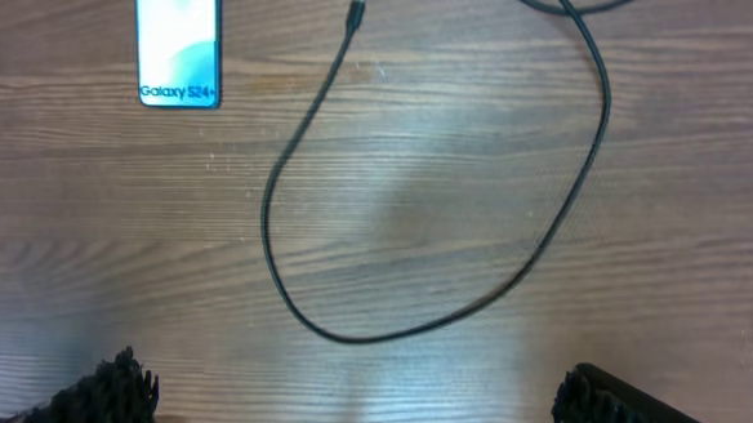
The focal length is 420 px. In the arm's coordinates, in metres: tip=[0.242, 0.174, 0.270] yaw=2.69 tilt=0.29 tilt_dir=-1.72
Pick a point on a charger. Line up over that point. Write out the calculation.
Charger: at (357, 338)
Where the gripper would land: (394, 220)
Error right in the picture ≈ -0.033 m
Error up in the picture ≈ -0.111 m
Picture right, in the arm's axes = (cos(yaw), sin(yaw)) = (cos(2.69), sin(2.69)) = (-0.900, 0.436)
Picture up, in the arm's axes = (-sin(yaw), cos(yaw)) = (-0.436, -0.900)
Move = error right * picture right + error up * picture up = -0.033 * (-0.900, 0.436) + (-0.111) * (-0.436, -0.900) = (0.078, 0.086) m
Goal = tip + move = (0.242, 0.174) + (0.078, 0.086) = (0.320, 0.260) m
Length of the move = sqrt(0.078^2 + 0.086^2) = 0.116 m
Already lined up (within 0.02 m)? 0.116 >= 0.02, so no
